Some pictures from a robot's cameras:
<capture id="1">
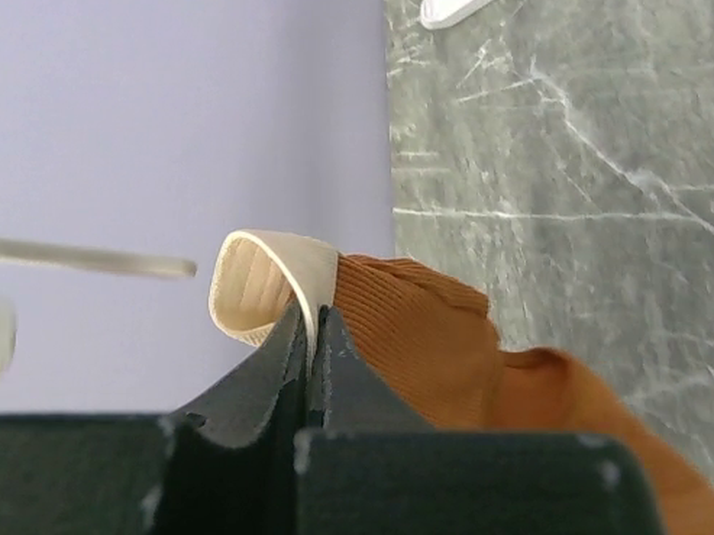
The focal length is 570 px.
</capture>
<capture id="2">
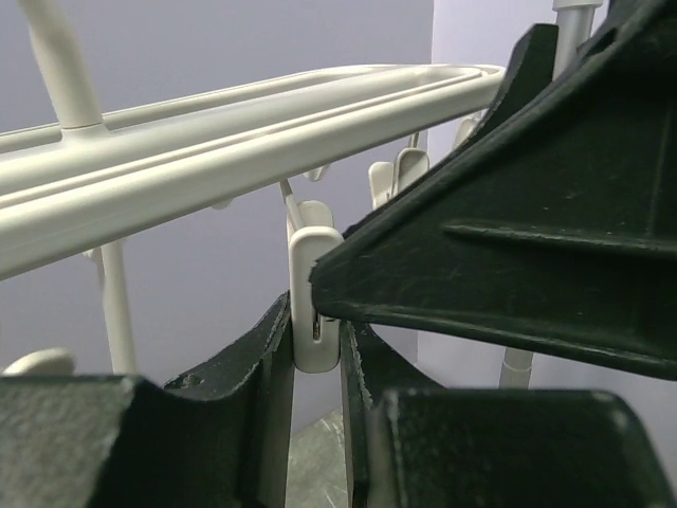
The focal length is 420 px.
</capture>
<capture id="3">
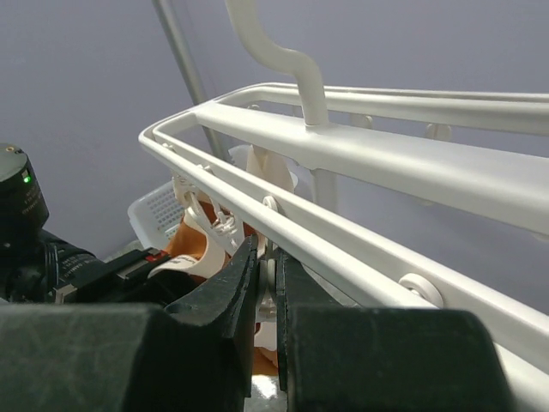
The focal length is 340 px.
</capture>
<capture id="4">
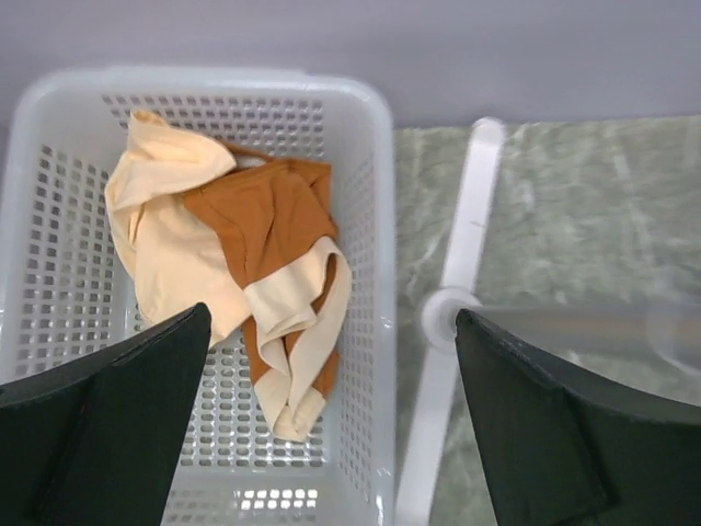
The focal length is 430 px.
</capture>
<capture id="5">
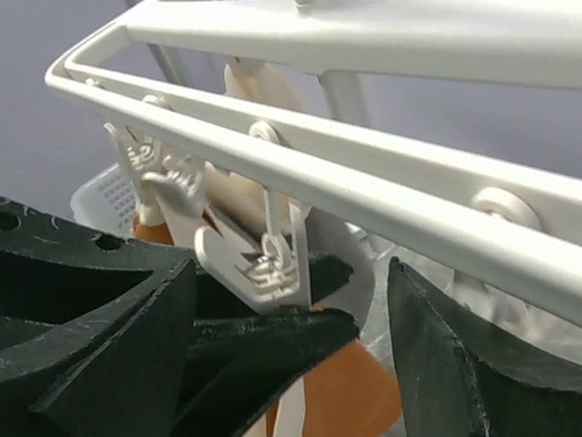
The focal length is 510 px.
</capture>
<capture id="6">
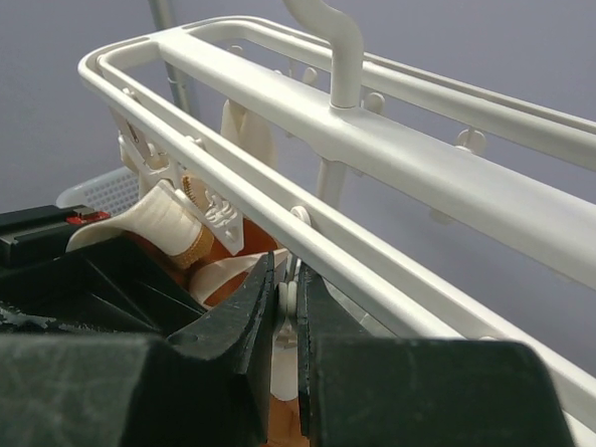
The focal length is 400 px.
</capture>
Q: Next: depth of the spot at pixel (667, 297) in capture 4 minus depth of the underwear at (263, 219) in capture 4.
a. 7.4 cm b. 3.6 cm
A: a
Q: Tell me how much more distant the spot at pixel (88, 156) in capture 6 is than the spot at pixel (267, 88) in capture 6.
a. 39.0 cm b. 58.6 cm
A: b
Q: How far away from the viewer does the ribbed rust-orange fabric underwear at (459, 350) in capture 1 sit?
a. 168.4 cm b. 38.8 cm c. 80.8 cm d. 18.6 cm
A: d
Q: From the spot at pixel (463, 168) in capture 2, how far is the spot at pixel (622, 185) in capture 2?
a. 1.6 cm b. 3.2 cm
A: b
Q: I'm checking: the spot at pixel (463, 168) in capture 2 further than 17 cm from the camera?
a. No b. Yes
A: a
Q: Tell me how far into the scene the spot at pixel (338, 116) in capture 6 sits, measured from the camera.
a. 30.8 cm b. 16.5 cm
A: b
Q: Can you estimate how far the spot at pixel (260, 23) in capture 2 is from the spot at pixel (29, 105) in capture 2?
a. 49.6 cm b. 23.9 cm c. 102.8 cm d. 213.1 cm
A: b
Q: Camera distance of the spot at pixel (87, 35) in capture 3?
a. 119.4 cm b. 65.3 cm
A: b
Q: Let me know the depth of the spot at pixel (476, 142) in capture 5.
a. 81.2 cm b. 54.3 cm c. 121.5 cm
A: b
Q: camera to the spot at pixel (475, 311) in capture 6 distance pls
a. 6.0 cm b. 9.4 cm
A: b
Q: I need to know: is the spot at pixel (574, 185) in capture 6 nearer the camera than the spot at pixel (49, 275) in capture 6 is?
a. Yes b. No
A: b
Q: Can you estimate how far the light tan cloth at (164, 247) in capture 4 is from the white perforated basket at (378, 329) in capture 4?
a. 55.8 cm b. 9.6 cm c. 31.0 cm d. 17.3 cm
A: d
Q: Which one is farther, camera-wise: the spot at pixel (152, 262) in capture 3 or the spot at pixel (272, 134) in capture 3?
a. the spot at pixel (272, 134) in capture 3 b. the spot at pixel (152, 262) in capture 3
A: b
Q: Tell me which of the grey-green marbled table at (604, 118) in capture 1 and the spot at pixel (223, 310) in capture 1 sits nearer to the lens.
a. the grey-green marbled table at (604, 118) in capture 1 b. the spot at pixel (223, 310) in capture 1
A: b
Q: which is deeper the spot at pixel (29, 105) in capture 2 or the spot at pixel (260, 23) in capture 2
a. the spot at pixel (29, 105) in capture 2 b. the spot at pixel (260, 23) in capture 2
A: b
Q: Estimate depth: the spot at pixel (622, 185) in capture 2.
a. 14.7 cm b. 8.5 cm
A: b
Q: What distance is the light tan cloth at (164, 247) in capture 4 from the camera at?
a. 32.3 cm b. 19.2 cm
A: a
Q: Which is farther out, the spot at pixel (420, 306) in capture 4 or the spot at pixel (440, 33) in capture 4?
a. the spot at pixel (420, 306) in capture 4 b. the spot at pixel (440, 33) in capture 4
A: a
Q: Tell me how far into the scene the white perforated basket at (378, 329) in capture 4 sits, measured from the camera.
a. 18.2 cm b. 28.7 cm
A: b
